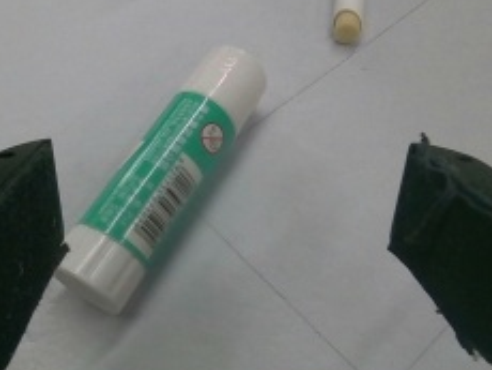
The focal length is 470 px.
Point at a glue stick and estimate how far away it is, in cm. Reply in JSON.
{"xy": [131, 217], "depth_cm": 13.1}
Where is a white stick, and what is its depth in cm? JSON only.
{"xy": [345, 22], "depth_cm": 18.8}
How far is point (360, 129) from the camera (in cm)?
17.2
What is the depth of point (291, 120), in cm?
17.6
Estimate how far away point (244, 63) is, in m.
0.160
